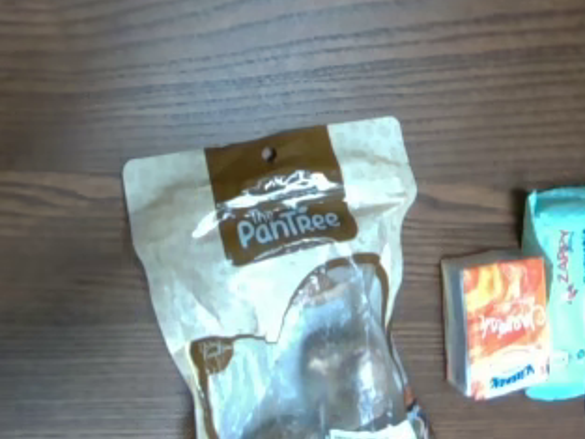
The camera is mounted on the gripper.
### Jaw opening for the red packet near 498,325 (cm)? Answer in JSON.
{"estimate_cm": 5.6}

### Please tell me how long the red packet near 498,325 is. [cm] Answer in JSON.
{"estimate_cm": 7.9}

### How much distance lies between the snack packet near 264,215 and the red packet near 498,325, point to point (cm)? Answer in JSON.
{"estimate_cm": 14.6}

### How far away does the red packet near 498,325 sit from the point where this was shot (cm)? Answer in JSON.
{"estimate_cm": 33.4}

